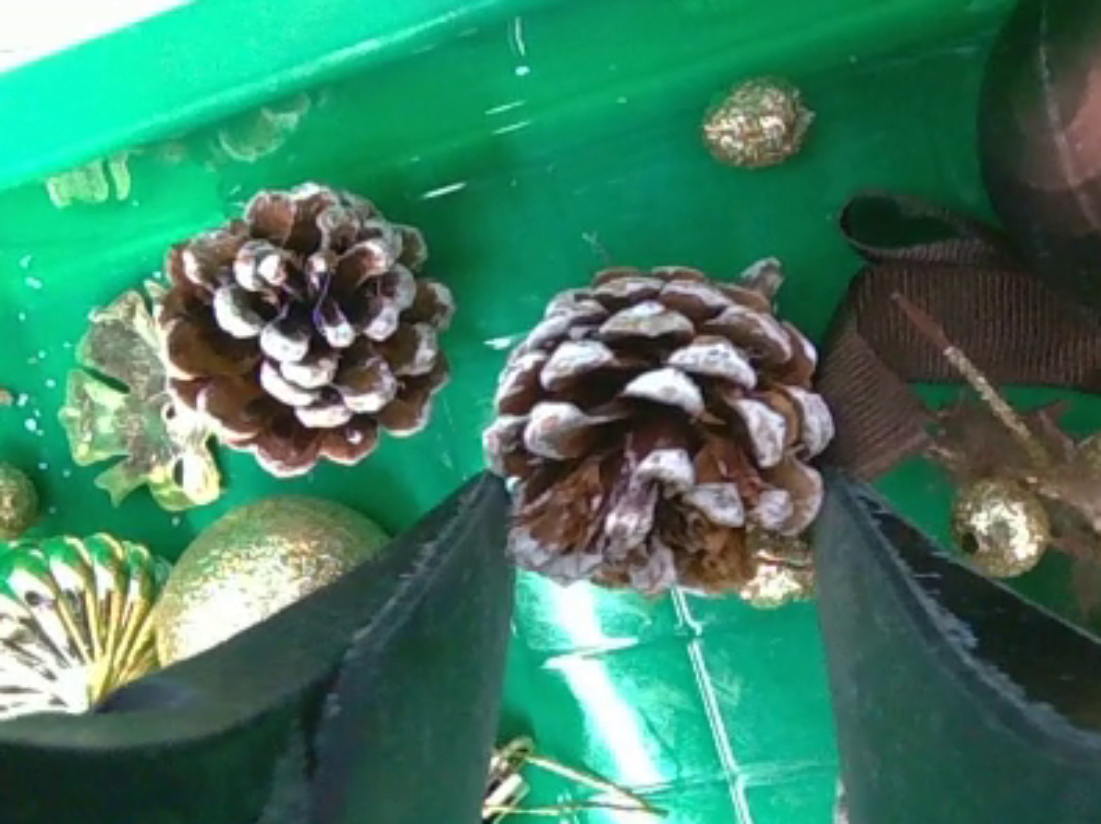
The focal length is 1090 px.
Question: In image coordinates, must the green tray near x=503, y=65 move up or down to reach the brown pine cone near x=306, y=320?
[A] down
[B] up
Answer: A

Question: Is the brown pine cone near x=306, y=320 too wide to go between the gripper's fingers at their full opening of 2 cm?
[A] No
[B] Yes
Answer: B

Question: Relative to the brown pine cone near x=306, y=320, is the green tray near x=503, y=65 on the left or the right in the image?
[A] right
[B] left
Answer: A

